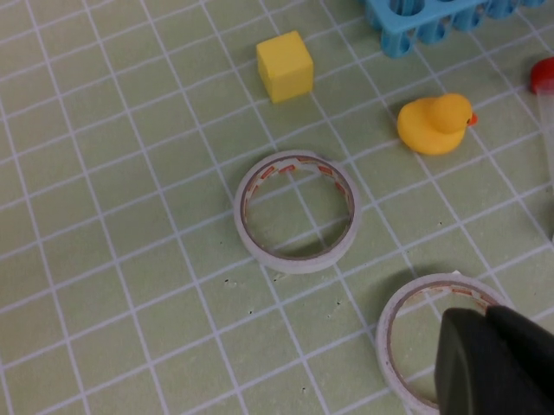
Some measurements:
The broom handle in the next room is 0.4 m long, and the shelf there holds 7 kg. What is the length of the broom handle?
The broom handle is 0.4 m long.
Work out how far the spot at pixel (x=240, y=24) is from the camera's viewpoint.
19.2 inches
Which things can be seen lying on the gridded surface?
Two rings, a cube, a toy duck, a blue plastic object, a red-and-clear item
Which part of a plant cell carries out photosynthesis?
The chloroplast
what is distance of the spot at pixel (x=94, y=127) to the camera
17.8 inches
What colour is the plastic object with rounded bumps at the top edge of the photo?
Blue
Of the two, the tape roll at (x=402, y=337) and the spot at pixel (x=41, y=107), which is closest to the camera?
the tape roll at (x=402, y=337)
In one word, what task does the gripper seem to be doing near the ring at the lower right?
Grasping
